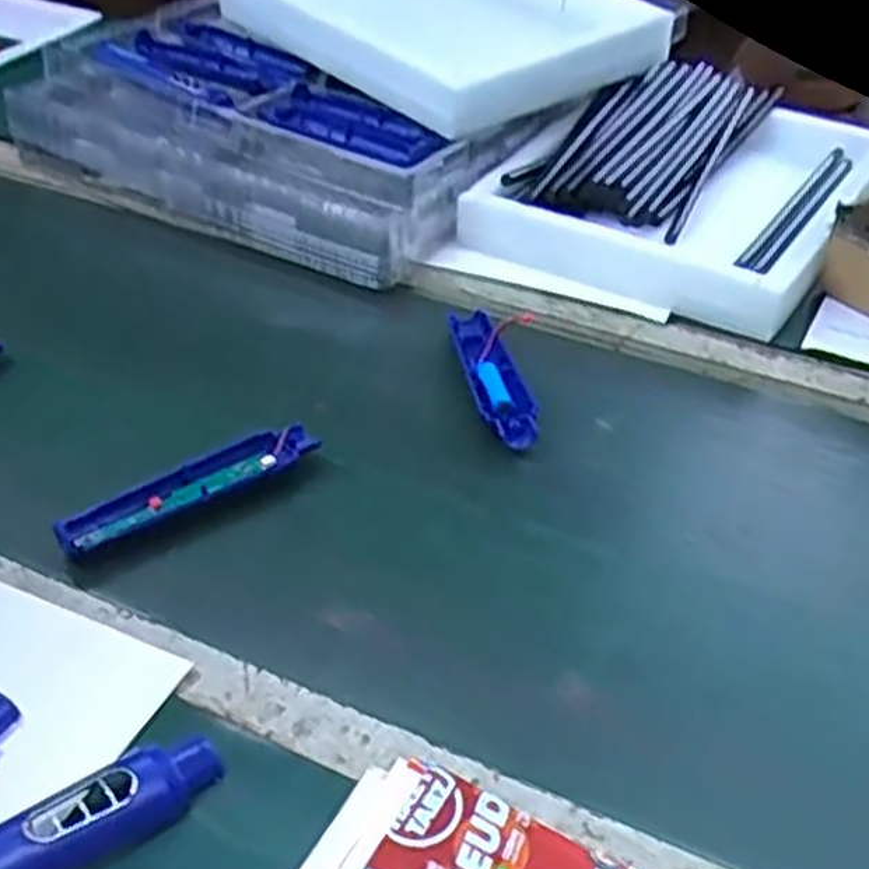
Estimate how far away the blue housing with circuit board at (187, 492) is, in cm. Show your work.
Endpoints: (59, 543), (310, 436)
Physical span: about 17.3 cm
Span in pixels = sqrt((310 - 59)^2 + (543 - 436)^2) = 273 px
Focal length: about 1040 px
Distance = focal length * physical span / span in pixels = 1040 * 17.3 / 273 = 65.9 cm
